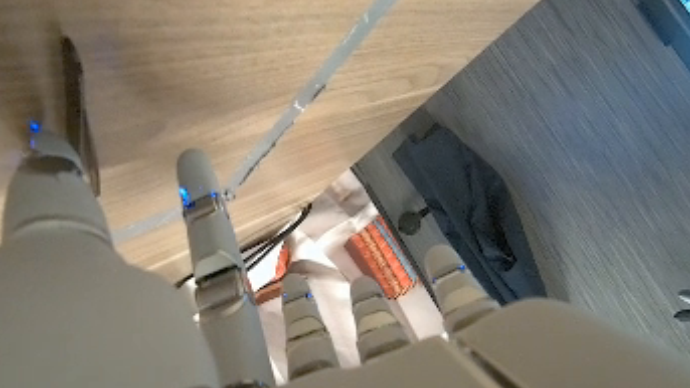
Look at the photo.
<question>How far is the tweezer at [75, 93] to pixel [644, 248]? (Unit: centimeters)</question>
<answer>168.6 cm</answer>
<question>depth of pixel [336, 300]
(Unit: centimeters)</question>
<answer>62.3 cm</answer>
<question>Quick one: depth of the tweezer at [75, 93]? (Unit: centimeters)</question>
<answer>11.6 cm</answer>
